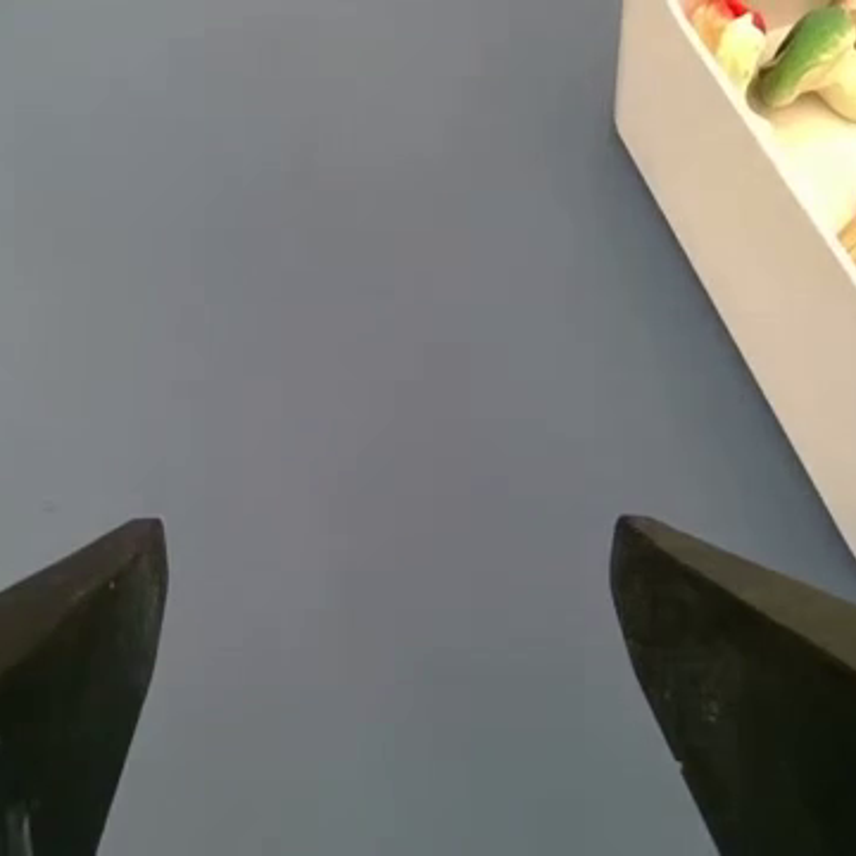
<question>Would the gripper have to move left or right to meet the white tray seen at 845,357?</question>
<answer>Right</answer>
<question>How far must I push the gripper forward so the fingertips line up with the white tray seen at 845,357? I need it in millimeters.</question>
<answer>48 millimeters</answer>
